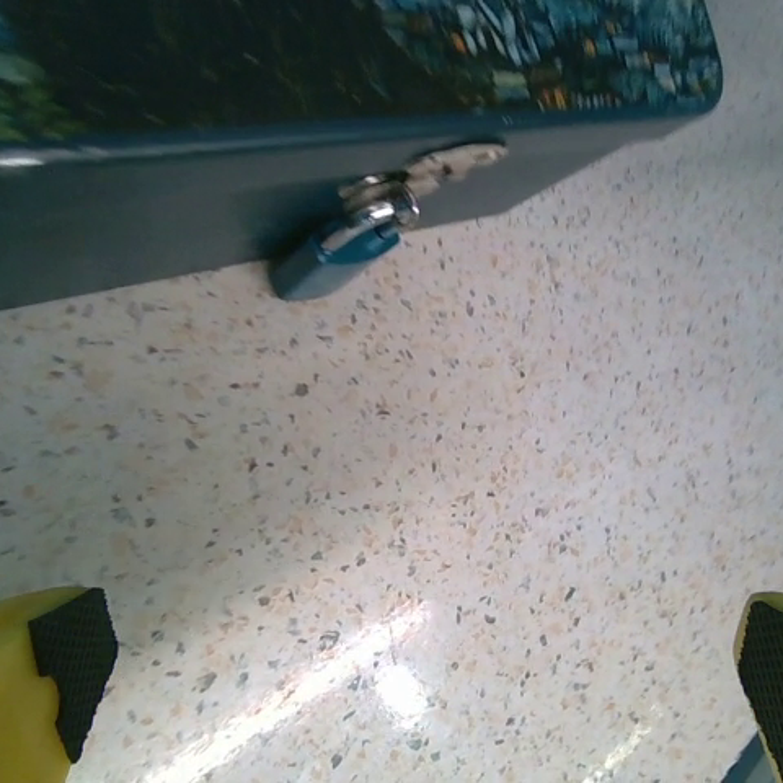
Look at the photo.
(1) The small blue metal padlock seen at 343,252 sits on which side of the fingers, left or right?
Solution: left
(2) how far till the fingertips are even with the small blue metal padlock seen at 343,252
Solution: 7.4 cm
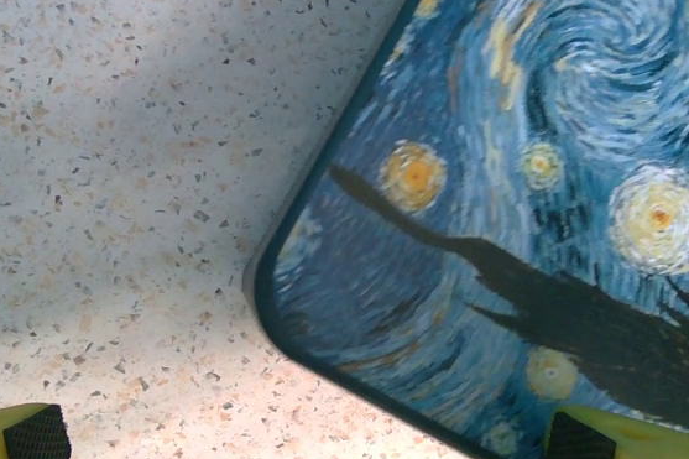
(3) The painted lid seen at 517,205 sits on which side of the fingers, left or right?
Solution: right
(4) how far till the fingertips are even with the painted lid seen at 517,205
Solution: 3.1 cm
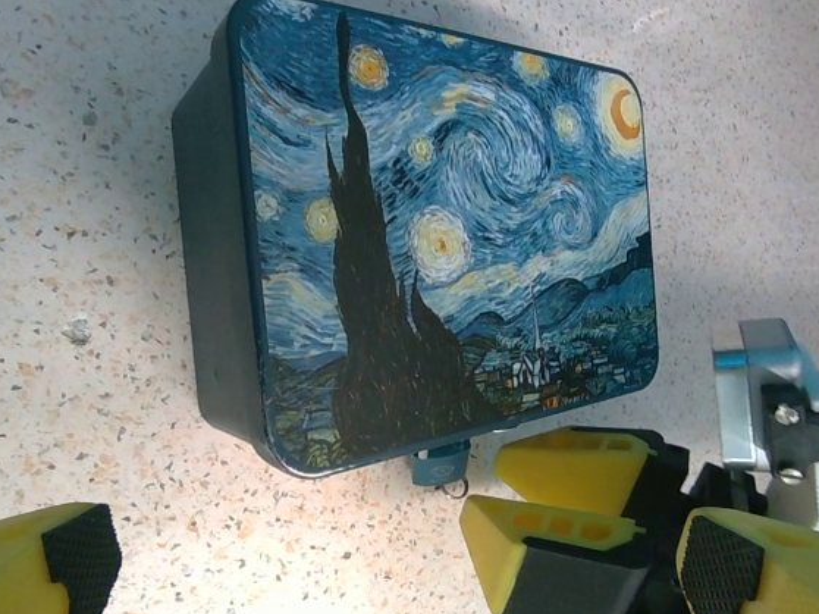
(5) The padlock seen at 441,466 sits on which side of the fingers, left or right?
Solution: right
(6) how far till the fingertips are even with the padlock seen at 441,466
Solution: 12.1 cm
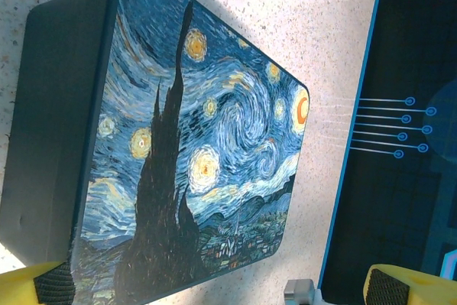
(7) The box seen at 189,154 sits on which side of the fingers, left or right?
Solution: left
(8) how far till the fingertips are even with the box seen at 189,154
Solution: 5.3 cm
